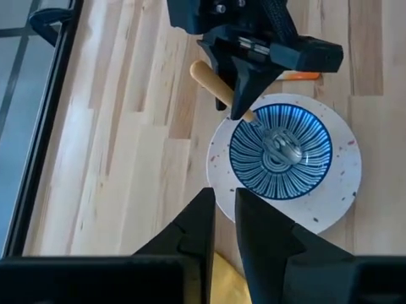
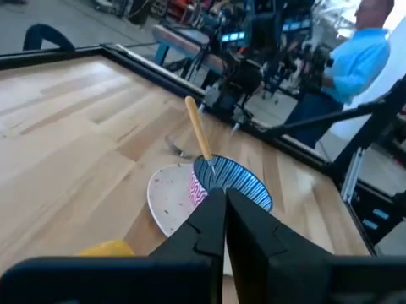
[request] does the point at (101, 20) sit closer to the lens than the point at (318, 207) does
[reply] Nope
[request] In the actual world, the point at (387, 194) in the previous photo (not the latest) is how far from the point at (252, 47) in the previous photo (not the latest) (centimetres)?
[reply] About 25 cm
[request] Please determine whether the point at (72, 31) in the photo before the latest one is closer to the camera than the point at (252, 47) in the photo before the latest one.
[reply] Nope
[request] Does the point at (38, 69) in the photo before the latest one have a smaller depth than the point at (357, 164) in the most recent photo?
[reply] Nope
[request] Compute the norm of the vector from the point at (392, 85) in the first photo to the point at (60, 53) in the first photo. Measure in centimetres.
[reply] About 57 cm
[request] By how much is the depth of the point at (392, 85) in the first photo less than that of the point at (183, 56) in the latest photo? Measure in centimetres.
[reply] 140 cm
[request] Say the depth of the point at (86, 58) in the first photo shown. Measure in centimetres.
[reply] About 53 cm
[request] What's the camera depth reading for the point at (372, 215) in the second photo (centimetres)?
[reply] About 76 cm
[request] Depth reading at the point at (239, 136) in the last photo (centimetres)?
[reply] About 71 cm
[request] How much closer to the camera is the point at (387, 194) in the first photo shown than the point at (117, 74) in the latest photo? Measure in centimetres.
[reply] 34 cm
